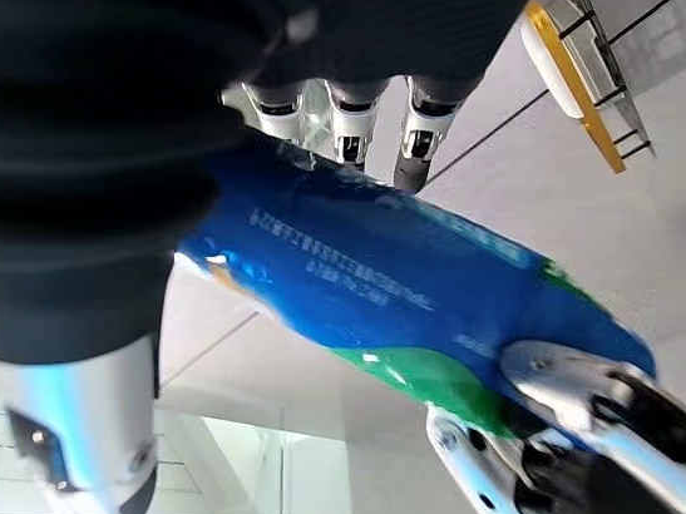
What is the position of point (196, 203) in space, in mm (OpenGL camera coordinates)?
(-26, 9, -69)

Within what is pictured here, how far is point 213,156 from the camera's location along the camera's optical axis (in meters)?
0.106

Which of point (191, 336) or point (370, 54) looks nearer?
point (370, 54)

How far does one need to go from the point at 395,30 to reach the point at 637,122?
62.5cm

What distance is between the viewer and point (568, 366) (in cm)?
9.4

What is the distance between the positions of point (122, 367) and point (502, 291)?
9.6 cm

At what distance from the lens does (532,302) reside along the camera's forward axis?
0.355ft

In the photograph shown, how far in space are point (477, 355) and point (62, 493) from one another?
0.367ft

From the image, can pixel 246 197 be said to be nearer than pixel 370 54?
No

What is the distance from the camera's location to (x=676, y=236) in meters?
0.922

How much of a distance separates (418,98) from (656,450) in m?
0.109

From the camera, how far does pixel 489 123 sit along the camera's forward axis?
0.677 meters

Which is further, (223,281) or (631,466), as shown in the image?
(223,281)

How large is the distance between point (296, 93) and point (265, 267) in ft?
0.165

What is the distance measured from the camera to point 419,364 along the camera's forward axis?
0.119m

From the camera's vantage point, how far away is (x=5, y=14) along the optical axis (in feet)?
0.137

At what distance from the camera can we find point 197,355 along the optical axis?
1.182 metres

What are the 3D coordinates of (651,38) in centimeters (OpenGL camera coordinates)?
(41.4, 29.3, -58.3)

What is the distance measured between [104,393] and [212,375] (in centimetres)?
131.9

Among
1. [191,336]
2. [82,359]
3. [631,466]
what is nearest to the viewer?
[82,359]

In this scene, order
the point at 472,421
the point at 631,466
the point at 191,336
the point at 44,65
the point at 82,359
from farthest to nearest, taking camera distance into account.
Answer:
1. the point at 191,336
2. the point at 472,421
3. the point at 631,466
4. the point at 82,359
5. the point at 44,65

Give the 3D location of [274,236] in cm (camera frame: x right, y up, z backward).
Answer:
(-1.9, 0.6, -10.7)

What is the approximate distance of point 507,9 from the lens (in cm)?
8.5
